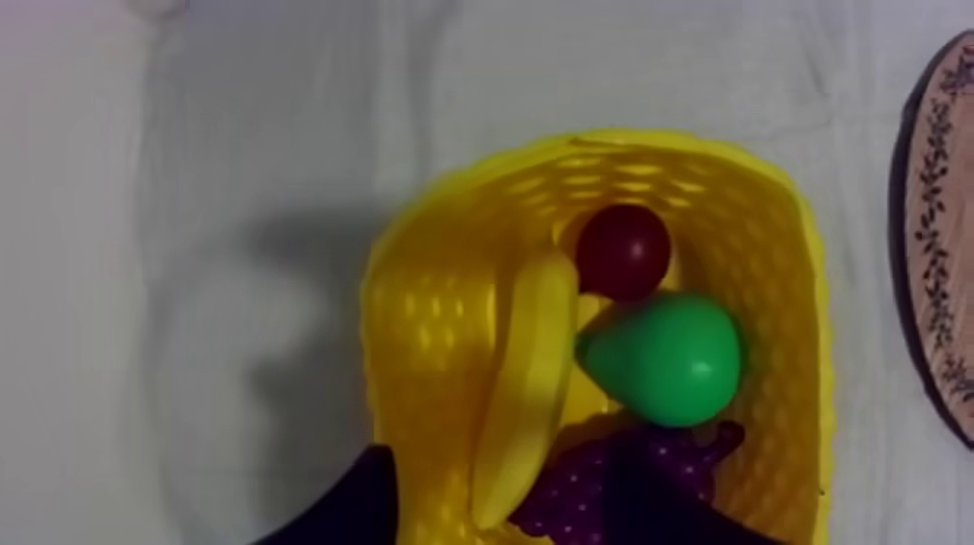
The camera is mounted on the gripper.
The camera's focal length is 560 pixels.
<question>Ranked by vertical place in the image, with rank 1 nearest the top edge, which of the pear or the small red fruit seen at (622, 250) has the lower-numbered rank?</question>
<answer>The small red fruit</answer>
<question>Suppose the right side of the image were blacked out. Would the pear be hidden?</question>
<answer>Yes</answer>
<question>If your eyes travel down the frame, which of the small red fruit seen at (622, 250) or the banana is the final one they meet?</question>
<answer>The banana</answer>
